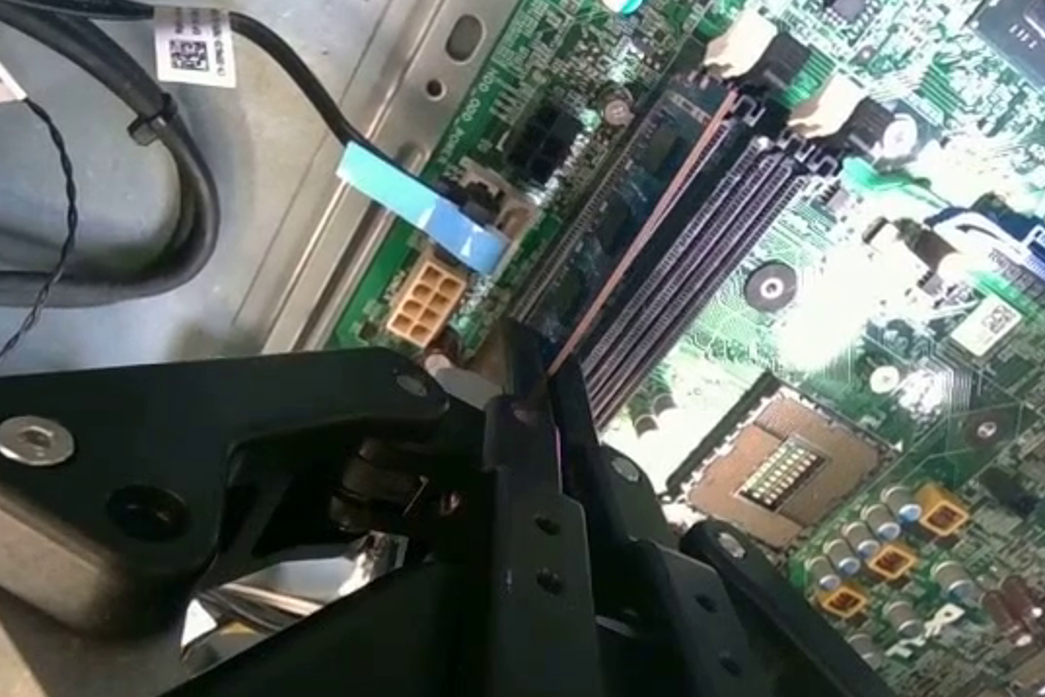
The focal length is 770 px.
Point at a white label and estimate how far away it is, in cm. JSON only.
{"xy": [193, 36], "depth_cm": 13.5}
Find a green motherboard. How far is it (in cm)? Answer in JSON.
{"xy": [894, 419], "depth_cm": 19.4}
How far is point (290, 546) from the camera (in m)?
0.105
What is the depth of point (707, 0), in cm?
14.3
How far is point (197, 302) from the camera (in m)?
0.188
